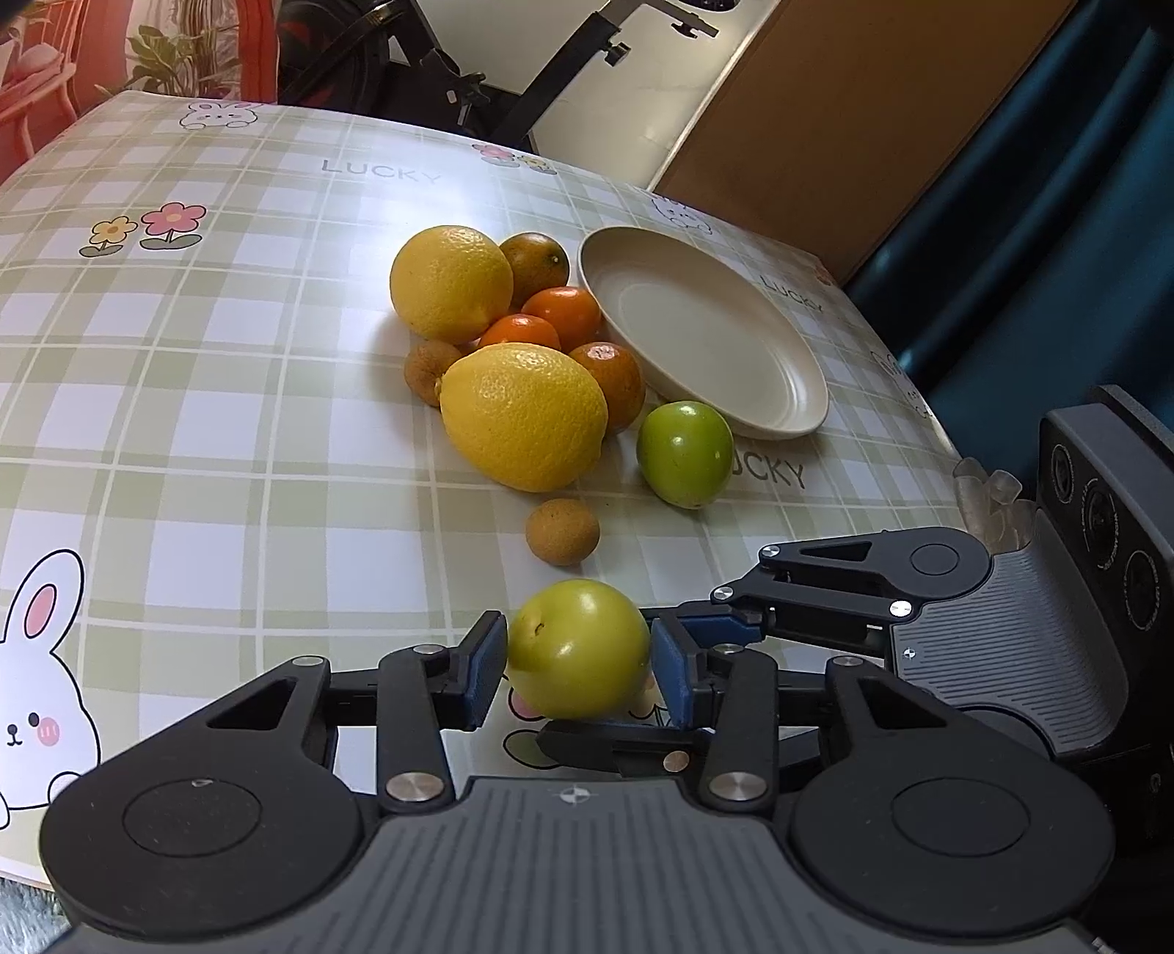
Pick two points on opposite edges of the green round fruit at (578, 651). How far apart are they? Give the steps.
Real size: about 3.9 cm
Opposite edges: (578, 580), (578, 718)
Apparent size = 718 - 580 = 138 px
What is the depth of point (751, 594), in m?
0.18
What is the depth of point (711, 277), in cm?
39.3
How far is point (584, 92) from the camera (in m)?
1.03
